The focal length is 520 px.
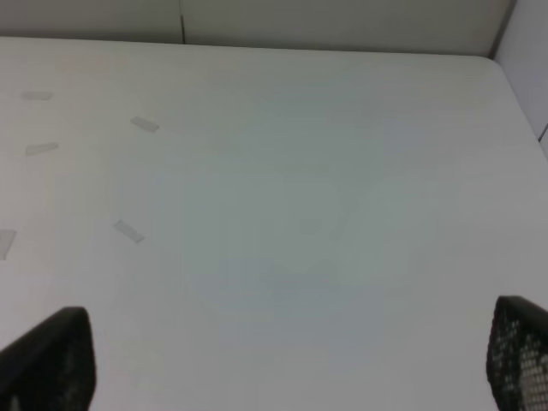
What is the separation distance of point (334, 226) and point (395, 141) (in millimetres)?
148

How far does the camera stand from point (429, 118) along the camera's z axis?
61.1 centimetres

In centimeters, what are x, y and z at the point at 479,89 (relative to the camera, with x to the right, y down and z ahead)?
(25.4, -14.6, 65.6)

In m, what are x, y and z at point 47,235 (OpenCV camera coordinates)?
(-0.201, 0.026, 0.462)

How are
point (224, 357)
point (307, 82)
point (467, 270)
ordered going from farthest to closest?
point (307, 82), point (467, 270), point (224, 357)

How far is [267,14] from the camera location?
2.176 feet

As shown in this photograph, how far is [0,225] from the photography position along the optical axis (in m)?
0.467

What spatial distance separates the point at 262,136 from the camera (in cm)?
57.0

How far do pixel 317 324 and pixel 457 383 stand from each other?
113mm

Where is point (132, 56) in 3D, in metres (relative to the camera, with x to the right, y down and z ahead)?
(-0.178, -0.185, 0.651)

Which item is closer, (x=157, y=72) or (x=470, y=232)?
(x=470, y=232)

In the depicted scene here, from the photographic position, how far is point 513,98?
2.128 feet

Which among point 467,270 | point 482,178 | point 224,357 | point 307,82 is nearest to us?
point 224,357

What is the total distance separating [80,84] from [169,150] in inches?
6.07

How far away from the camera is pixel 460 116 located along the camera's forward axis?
2.027 ft

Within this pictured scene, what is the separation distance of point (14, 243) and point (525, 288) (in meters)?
0.445

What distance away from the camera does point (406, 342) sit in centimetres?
41.8

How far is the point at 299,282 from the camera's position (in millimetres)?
448

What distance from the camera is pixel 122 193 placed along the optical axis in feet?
1.643

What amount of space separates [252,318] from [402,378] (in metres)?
0.124

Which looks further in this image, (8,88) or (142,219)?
(8,88)

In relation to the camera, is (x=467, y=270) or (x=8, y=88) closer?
(x=467, y=270)

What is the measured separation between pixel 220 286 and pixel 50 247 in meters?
0.153
